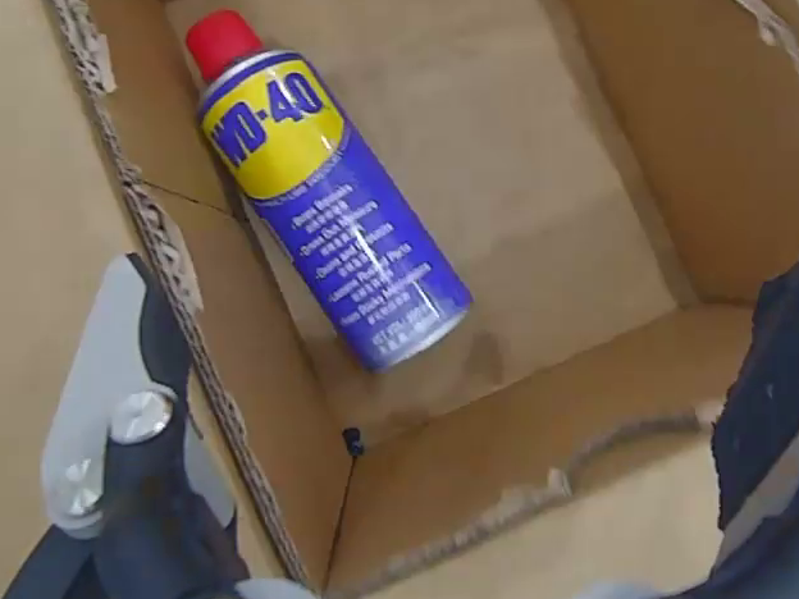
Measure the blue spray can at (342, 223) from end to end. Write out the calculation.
Actual span: about 19.3 cm
Endpoints: (201, 19), (427, 345)
Apparent span = sqrt((427 - 201)^2 + (345 - 19)^2) = 397 px
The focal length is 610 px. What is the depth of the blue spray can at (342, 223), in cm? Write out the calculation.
Distance = focal length * actual span / apparent span = 610 * 19.3 / 397 = 29.7 cm
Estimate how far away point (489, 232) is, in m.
0.349
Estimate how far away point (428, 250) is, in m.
0.289
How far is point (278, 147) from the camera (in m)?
0.277
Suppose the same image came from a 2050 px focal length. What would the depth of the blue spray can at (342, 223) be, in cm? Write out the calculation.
Distance = focal length * actual span / apparent span = 2050 * 19.3 / 397 = 99.7 cm
